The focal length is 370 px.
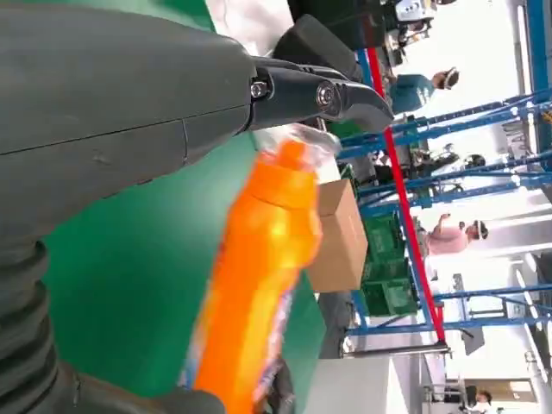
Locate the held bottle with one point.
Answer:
(260,259)

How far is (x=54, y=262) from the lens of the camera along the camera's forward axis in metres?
0.357

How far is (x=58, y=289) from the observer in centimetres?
35.5

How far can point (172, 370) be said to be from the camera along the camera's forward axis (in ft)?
1.540

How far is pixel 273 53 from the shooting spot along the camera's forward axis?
3.136ft

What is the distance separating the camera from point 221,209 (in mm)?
620
